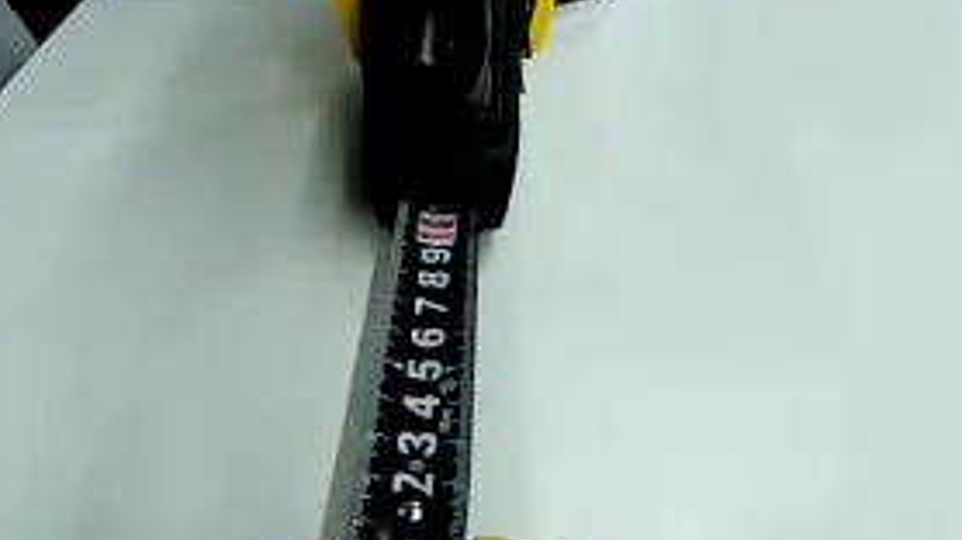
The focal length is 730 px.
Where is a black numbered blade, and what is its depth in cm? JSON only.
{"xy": [410, 507], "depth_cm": 12.8}
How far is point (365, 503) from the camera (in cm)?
12.9
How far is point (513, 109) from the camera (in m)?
0.200
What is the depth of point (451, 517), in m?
0.126
